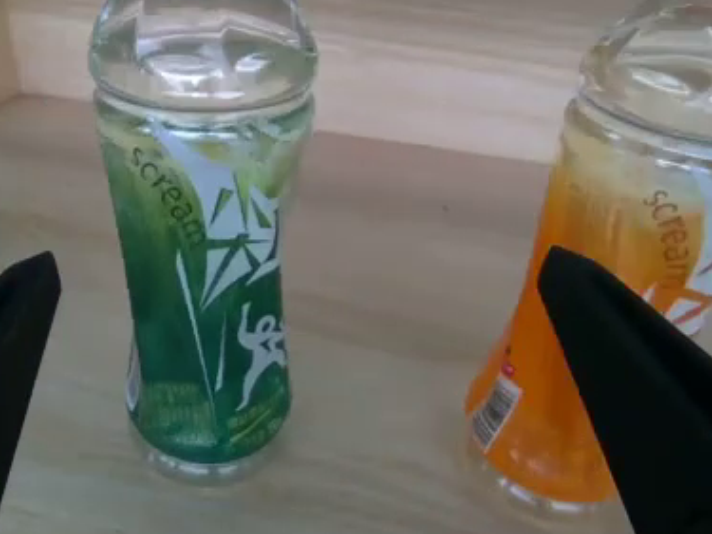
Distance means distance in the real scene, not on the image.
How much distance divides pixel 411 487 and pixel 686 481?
20.9 cm

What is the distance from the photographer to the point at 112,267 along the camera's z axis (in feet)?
1.25

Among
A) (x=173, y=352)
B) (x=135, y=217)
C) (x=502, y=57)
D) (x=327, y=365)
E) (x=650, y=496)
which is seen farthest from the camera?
(x=502, y=57)

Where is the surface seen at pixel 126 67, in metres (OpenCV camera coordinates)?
(-0.059, -0.052, 0.157)

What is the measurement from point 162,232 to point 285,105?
5.1 cm

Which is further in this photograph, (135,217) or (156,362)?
(156,362)

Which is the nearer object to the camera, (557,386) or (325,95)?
(557,386)

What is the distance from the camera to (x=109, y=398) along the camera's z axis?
29.4cm

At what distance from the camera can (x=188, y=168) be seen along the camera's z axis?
0.16 m

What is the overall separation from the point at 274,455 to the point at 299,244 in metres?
0.18

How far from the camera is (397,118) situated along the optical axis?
0.58 metres

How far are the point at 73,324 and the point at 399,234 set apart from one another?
0.24m

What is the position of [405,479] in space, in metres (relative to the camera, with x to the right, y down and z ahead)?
(0.022, 0.097, 0.286)

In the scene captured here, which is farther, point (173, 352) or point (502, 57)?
point (502, 57)

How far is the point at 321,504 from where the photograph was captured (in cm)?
26.7

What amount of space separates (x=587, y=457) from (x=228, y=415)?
14.0cm

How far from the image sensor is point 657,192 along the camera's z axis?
195mm

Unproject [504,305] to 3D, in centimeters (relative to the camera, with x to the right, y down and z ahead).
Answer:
(9.1, 2.5, 41.1)

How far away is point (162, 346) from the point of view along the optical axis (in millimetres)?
209

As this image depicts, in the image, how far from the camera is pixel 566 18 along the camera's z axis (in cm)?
52.1

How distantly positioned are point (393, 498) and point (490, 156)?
39.0 centimetres

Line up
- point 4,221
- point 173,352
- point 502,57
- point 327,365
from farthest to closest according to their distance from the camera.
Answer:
point 502,57 → point 4,221 → point 327,365 → point 173,352

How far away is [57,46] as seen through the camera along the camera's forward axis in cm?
58.5
